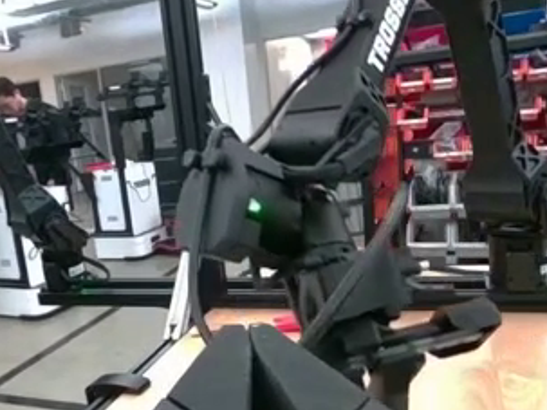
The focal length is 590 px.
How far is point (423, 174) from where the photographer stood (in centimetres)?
243.6

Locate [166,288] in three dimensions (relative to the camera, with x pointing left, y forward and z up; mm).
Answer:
(148, 787, -115)

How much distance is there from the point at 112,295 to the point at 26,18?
15.256ft

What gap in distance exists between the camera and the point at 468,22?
22.81 inches

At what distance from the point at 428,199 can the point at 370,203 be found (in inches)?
10.90

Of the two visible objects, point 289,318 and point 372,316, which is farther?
point 289,318

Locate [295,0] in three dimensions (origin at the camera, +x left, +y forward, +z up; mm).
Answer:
(-152, 4926, 1656)

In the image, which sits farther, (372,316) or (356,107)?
(356,107)

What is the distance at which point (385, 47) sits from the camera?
0.466 metres

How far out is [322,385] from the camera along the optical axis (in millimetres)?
76

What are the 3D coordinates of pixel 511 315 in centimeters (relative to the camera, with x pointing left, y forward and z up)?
(-25.3, 65.9, -12.0)

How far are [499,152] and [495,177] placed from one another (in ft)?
0.094

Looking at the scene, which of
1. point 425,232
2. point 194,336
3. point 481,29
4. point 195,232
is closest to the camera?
point 195,232

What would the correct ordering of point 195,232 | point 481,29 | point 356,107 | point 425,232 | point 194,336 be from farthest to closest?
point 425,232
point 194,336
point 481,29
point 356,107
point 195,232

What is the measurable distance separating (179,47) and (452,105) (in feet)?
6.283

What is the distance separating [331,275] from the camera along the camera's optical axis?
0.373 metres

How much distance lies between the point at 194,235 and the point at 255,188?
0.161 ft

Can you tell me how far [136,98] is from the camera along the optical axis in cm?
405.4

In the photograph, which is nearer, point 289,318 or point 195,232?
point 195,232

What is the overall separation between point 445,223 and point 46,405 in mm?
1800

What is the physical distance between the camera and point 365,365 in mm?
369

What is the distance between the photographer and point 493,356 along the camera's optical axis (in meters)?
0.564

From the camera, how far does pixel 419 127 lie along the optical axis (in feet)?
8.151
